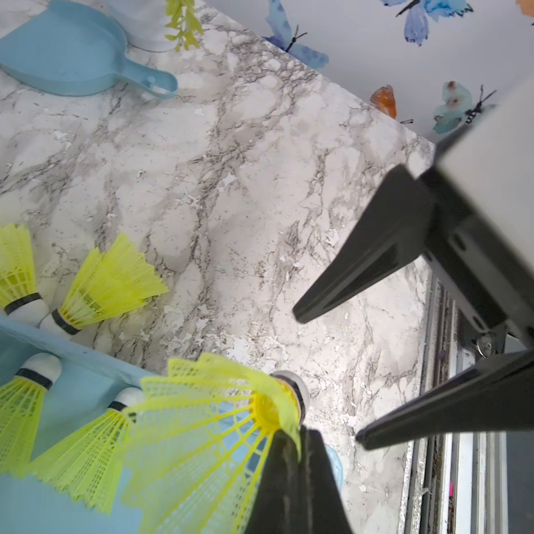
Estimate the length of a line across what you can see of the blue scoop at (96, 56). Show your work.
Actual size ≈ 19.7 cm
Edge pixels: (9, 33), (176, 78)
Size in pixels = √((176 - 9)² + (78 - 33)²) = 173 px
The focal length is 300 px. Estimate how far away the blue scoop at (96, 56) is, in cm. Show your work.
Distance = focal length · actual size / size in pixels = 300 · 19.7 / 173 = 34.2 cm
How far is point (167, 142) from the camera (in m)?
0.377
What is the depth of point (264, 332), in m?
0.332
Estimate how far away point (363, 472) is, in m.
0.313
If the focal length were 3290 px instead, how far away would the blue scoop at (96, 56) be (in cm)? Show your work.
Distance = focal length · actual size / size in pixels = 3290 · 19.7 / 173 = 374.6 cm
